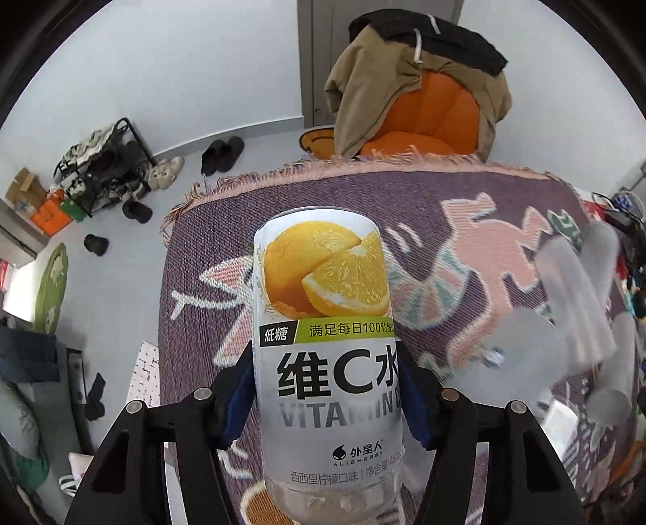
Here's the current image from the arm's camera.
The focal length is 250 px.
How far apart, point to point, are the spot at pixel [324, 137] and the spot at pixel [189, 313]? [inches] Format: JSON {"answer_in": 54.7}
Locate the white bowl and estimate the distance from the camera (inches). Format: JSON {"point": null, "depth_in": null}
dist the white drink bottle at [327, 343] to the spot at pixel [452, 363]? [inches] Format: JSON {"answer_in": 6.8}
